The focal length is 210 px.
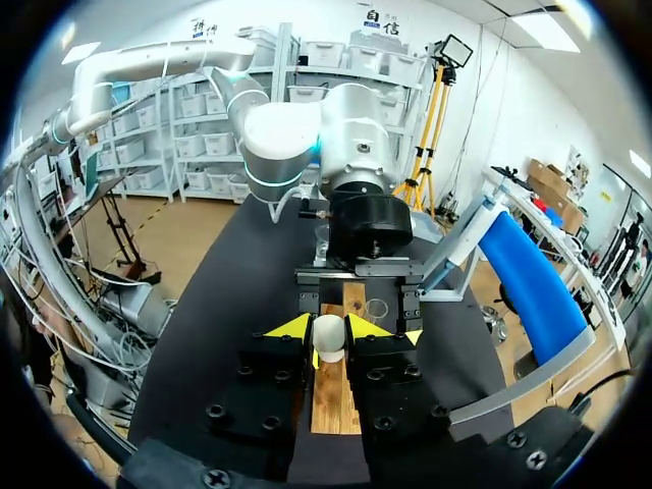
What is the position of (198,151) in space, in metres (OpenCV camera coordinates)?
(-1.342, -0.878, 1.752)

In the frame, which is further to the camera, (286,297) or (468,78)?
(468,78)

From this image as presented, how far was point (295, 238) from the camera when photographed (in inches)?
22.43

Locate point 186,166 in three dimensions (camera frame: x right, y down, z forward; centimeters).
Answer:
(-171.7, -85.4, 205.2)

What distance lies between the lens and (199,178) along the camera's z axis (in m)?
1.950

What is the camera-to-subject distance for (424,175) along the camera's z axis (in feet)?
6.110

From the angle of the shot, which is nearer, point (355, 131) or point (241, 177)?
point (355, 131)

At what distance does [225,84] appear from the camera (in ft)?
1.273

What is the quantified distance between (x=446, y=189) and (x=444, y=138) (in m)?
0.676

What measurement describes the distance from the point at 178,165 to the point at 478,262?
3318 millimetres

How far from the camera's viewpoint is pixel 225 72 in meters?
0.381

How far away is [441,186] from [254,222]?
2.459m

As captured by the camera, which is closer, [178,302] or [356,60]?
[178,302]

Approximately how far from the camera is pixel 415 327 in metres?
0.195

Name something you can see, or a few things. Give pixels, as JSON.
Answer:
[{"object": "white stopper", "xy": [329, 336]}]

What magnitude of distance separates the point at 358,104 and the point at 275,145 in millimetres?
126

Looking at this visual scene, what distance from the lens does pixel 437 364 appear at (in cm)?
31.3

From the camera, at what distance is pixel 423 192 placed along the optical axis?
236.4 centimetres
